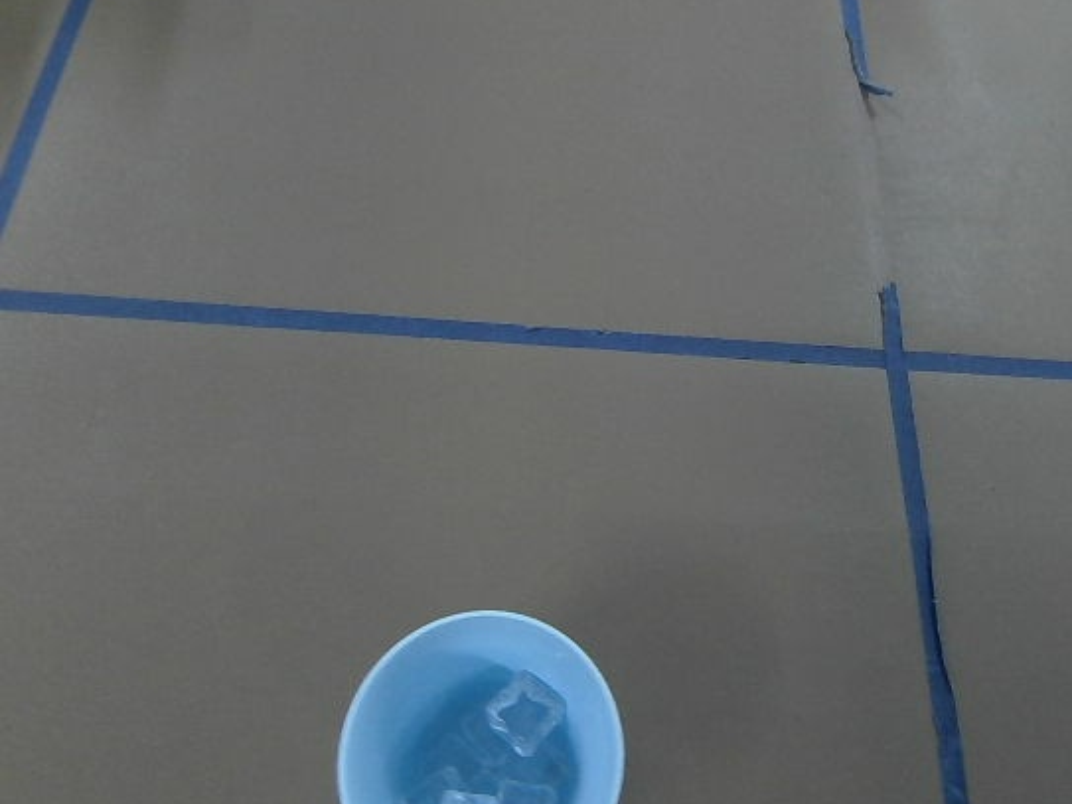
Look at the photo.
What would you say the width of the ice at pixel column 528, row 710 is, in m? 0.022 meters
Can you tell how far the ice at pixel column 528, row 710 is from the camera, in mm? 301 millimeters
